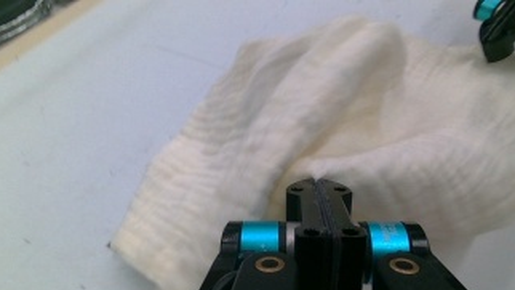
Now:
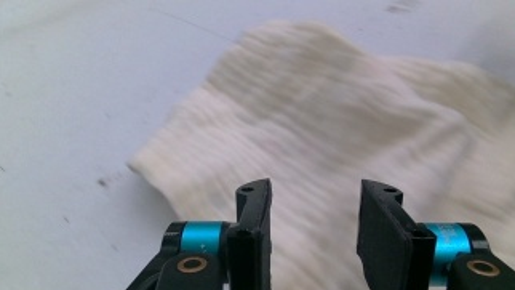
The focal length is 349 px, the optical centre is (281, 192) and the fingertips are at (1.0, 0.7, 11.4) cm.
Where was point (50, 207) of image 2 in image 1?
[68, 276]
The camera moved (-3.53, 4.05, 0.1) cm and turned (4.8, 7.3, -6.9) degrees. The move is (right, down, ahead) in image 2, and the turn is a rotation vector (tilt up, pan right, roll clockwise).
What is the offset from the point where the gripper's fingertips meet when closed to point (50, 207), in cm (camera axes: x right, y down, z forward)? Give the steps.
Same point in image 1: (68, 276)
Lens distortion: small
Without the rotation = (68, 276) rotated by (-4.8, -7.3, 6.9) degrees = (-16, 285)
Shift in y = 285 - 207 = 78 px
Pixels from centre = 285 - 192 = 93 px
Depth = (focal length × move down - pixels from centre × move ahead) / shift = (349 × 4.05 - 93 × 0.1) / 78 = (1413.45 - 9.3) / 78 = 1404.15 / 78 = 18.0 cm
Right of the camera ≈ -12.1 cm
Down from the camera ≈ 0.8 cm
From the fingertips = (right, down, depth) - fingertips = (-12.1, 0.8, 18.0) - (1.0, 0.7, 11.4) = (-13.1, 0.1, 6.6) cm
Is that point where the fingertips would close? no
